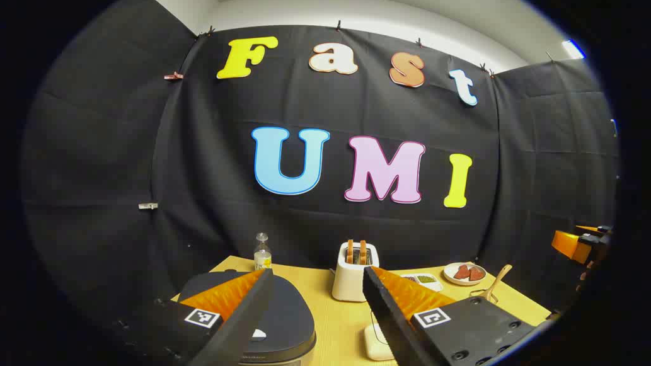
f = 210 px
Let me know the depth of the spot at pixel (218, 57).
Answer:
77.2 centimetres
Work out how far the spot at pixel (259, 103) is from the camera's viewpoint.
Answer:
78.8 centimetres
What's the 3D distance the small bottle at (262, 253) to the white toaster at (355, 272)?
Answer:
33.6 centimetres
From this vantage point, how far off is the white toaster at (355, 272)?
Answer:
50.1 centimetres
